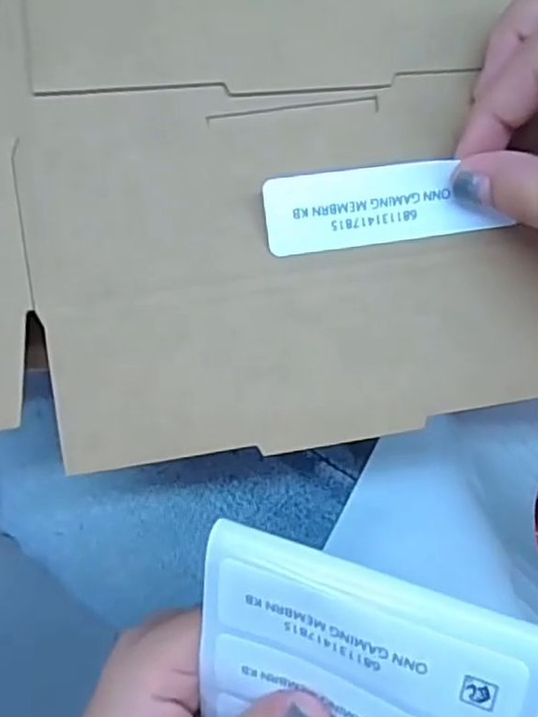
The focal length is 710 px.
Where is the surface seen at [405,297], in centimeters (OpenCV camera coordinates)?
(4.1, -1.8, 20.9)

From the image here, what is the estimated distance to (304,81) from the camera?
203mm

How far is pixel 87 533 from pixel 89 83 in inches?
6.21

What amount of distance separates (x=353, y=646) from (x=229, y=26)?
170 mm

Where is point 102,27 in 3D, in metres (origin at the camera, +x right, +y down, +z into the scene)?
(-0.047, -0.094, 0.202)

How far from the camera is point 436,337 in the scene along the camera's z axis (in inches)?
8.25

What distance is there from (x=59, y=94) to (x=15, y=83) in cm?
1.3

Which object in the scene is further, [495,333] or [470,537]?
[470,537]

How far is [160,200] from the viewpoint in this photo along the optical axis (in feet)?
0.673

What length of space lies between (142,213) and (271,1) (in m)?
0.072

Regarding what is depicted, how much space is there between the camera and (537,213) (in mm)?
183

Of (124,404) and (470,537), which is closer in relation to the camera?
(124,404)

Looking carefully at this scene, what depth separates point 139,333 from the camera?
0.678 feet

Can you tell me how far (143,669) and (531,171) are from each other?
0.171 meters

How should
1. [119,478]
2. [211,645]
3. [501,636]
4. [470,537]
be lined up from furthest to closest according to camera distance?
[470,537] > [119,478] > [211,645] > [501,636]

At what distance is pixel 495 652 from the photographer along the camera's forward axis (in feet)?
0.523

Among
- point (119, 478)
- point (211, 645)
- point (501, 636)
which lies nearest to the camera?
point (501, 636)

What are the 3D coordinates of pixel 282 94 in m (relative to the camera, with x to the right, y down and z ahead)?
(0.004, -0.077, 0.203)

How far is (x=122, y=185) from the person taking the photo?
20.4 centimetres

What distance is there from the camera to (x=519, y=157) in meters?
0.186

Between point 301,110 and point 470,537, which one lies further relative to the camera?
point 470,537

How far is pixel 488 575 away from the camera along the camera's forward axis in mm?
311

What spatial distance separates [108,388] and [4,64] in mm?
96
